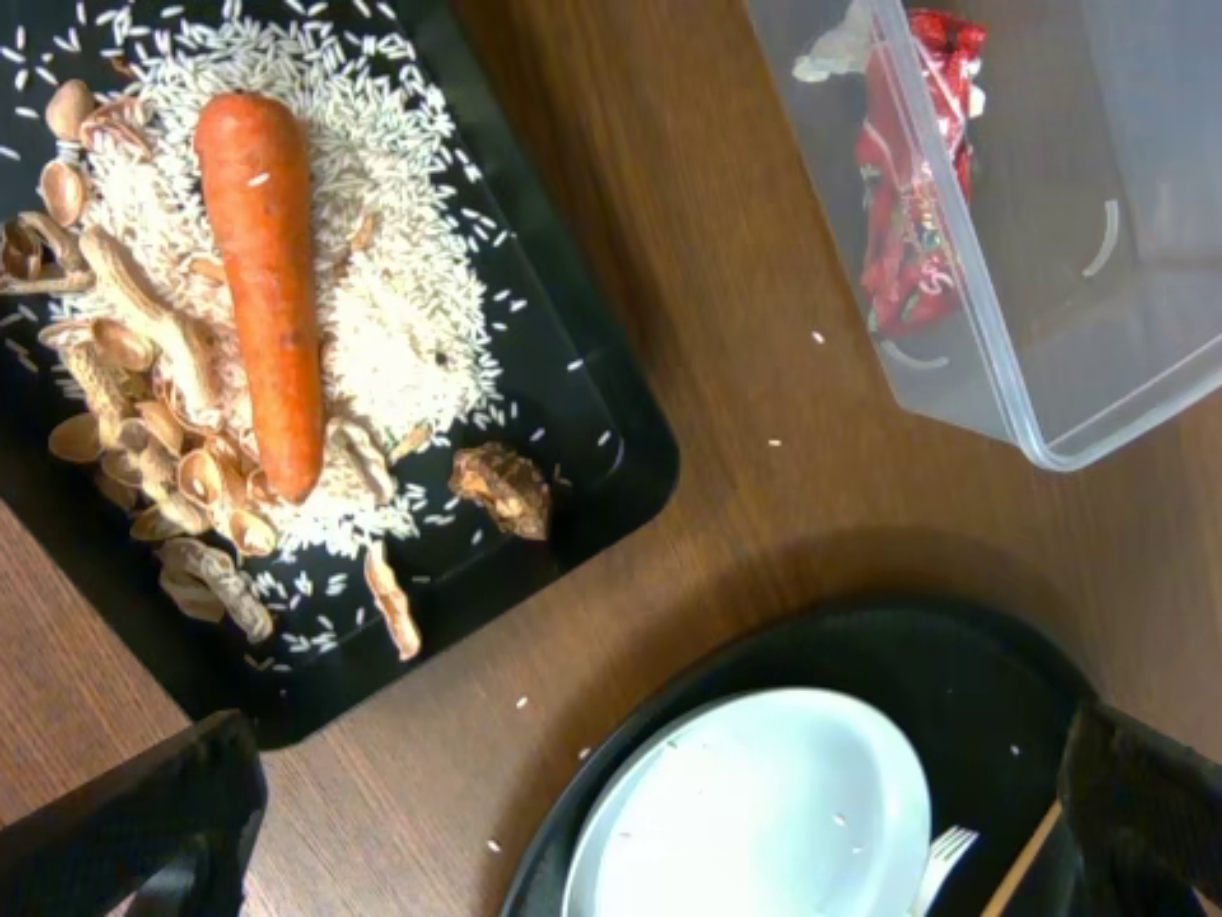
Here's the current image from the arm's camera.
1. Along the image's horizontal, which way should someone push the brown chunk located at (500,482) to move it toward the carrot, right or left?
Left.
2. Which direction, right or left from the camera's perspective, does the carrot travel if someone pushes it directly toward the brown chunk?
Right.
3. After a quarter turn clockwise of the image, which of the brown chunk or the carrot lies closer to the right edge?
The carrot.
